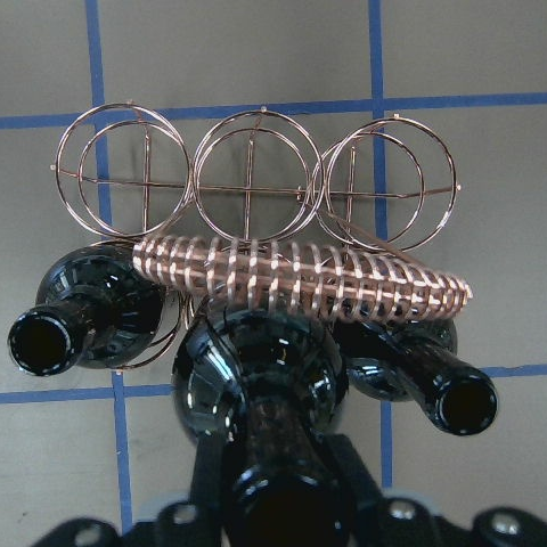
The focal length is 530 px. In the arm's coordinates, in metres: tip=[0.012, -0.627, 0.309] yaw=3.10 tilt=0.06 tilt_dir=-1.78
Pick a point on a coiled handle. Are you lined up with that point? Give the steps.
Coiled handle: pixel (325, 279)
Going straight down, the gripper lands at: (246, 327)
Gap right in the image ≈ 0.013 m
Gap up in the image ≈ 0.059 m
Image right, in the arm's axes = (cos(yaw), sin(yaw)) = (cos(3.10), sin(3.10)) = (-0.999, 0.042)
Image up, in the arm's axes = (-sin(yaw), cos(yaw)) = (-0.042, -0.999)
Move = gap right × image right + gap up × image up = 0.013 × (-0.999, 0.042) + 0.059 × (-0.042, -0.999) = (-0.015, -0.058) m
Target = tip + move = (0.012, -0.627) + (-0.015, -0.058) = (-0.003, -0.685) m
Distance to move = √((-0.015)² + (-0.058)²) = 0.060 m
Lined up (within 0.02 m)? 0.060 ≥ 0.02, so no
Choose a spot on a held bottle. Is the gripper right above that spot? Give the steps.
Held bottle: pixel (261, 377)
Going straight down, the gripper lands at: (246, 327)
Gap right in the image ≈ -0.002 m
Gap up in the image ≈ 0.022 m, ignoring height (the point only appears below the landing spot because of the viewpoint)
Image right, in the arm's axes = (cos(yaw), sin(yaw)) = (cos(3.10), sin(3.10)) = (-0.999, 0.042)
Image up, in the arm's axes = (-sin(yaw), cos(yaw)) = (-0.042, -0.999)
Move = gap right × image right + gap up × image up = -0.002 × (-0.999, 0.042) + 0.022 × (-0.042, -0.999) = (0.001, -0.022) m
Target = tip + move = (0.012, -0.627) + (0.001, -0.022) = (0.013, -0.649) m
Distance to move = √(0.001² + (-0.022)²) = 0.022 m
Lined up (within 0.02 m)? 0.022 ≥ 0.02, so no
